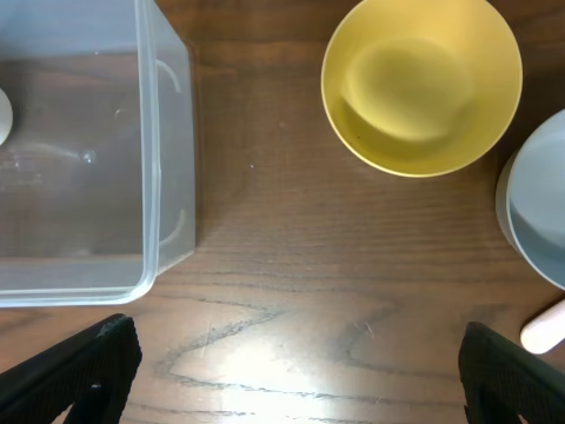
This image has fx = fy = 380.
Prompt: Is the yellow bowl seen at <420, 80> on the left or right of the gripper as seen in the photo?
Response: right

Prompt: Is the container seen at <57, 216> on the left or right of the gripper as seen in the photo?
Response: left

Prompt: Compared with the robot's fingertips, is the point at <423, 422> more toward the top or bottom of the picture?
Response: bottom

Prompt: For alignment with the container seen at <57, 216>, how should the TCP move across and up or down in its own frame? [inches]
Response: left by 7.4 inches, then down by 2.3 inches

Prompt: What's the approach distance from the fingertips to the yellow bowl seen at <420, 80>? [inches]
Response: 8.4 inches

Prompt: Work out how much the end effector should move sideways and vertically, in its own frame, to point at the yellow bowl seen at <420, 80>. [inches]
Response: right by 3.5 inches, then up by 1.7 inches

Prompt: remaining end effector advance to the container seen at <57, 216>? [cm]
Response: 19.7 centimetres

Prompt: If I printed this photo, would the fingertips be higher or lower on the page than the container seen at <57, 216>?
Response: lower

